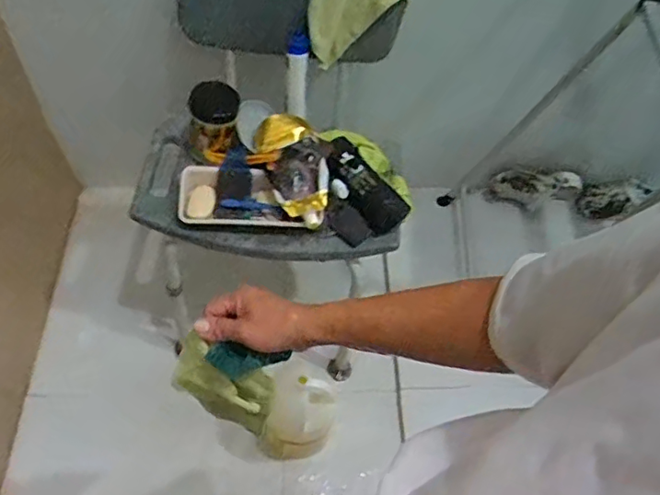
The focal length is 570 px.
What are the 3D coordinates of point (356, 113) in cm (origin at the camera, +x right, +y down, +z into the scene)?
(6.4, -31.9, 136.9)

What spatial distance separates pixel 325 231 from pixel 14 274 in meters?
0.824

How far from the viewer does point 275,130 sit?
109.7cm

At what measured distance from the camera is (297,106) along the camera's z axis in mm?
1268

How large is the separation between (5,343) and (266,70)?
88.7 centimetres

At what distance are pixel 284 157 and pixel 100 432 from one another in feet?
2.379

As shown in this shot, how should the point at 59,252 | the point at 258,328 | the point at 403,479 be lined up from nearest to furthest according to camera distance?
the point at 403,479 < the point at 258,328 < the point at 59,252

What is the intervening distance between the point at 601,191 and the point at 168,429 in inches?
48.53

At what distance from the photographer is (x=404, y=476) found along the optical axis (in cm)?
44.9

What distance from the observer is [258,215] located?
1.076 metres

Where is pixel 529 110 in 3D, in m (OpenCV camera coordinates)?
(0.481, -0.329, 1.386)

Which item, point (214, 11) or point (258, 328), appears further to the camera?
point (214, 11)

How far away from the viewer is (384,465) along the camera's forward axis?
1.221 meters

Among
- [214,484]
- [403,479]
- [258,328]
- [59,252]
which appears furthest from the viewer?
[59,252]

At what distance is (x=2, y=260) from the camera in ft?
4.491

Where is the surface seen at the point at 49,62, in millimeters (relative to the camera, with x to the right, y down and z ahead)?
(-649, -429, 1321)

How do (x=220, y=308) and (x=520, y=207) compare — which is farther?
(x=520, y=207)

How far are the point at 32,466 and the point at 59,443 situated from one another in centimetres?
7.3

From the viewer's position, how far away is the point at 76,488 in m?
1.194

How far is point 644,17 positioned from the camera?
3.417ft

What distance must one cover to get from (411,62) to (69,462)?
1.106 m

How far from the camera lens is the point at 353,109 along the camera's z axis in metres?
1.344

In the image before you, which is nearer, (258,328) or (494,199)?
(258,328)
